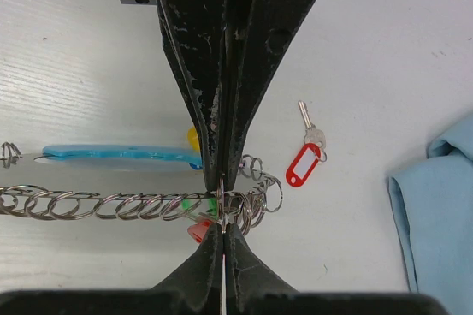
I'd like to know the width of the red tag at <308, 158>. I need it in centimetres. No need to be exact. roughly 2cm
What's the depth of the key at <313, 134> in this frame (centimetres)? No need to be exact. Around 33cm.
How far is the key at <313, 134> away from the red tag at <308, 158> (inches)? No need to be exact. Somewhere around 1in.
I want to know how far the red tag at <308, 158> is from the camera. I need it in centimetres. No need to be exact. The red tag at <308, 158> sits about 33cm away.
